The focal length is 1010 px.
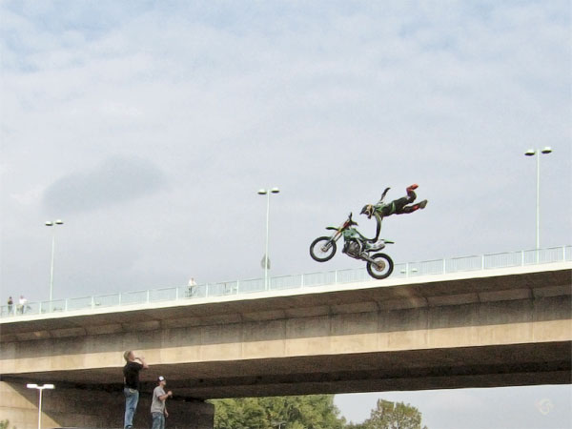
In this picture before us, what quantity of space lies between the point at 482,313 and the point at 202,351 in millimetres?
16079

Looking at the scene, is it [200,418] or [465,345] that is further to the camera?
[200,418]

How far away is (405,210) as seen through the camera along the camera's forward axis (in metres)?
39.4

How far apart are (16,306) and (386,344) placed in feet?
80.5

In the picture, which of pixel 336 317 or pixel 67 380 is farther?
pixel 67 380

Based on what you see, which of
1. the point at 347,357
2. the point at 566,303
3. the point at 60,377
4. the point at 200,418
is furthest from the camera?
the point at 200,418

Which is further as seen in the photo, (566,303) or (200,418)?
(200,418)

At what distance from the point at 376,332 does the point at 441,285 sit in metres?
4.95

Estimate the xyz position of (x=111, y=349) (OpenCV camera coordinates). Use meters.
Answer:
(-9.88, 7.62, 57.25)

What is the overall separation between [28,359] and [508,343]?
3044cm

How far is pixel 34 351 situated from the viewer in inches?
2384

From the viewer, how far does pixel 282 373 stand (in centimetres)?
5859

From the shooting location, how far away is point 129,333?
186 feet

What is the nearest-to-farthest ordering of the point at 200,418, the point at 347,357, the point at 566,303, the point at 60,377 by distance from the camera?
the point at 566,303, the point at 347,357, the point at 60,377, the point at 200,418

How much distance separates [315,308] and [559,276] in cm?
1282

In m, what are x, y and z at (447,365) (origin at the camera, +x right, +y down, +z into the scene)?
(8.32, 7.78, 52.19)

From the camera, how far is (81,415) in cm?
6594

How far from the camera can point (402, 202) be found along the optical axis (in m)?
39.2

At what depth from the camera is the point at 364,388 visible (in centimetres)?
6438

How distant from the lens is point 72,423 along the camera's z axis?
212 feet

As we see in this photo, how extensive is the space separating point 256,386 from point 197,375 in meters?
7.84

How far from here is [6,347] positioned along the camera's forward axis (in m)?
62.2

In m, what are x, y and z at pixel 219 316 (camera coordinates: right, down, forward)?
(-3.45, 5.34, 52.78)
